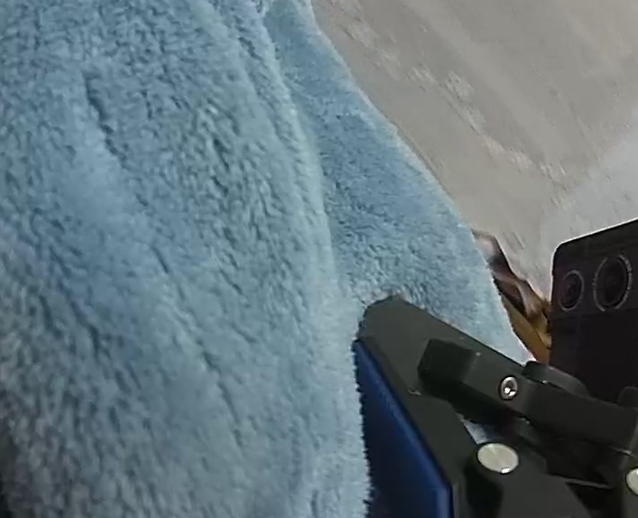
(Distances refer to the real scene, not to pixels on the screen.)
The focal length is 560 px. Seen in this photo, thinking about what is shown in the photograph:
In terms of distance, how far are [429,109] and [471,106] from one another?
73mm

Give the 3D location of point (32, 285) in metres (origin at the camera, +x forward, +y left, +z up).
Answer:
(0.056, 0.031, -0.003)

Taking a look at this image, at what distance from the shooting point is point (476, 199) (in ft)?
3.16

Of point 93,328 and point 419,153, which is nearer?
point 93,328

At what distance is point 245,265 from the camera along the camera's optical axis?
7.2 cm

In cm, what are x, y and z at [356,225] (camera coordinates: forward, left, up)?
(11.7, -0.8, 0.7)

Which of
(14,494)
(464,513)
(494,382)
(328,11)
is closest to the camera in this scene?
(14,494)

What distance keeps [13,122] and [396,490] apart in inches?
3.21

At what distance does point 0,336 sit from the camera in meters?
0.05

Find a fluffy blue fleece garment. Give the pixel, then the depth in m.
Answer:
(125, 245), 0.062 m

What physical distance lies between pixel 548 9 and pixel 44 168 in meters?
0.95

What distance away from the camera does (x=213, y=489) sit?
0.06 metres

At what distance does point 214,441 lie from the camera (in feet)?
0.21

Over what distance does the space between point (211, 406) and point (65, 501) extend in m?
0.02

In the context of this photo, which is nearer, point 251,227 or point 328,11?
point 251,227

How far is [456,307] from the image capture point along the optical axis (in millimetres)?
130

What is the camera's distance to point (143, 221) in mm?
65

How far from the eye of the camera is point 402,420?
0.305 feet
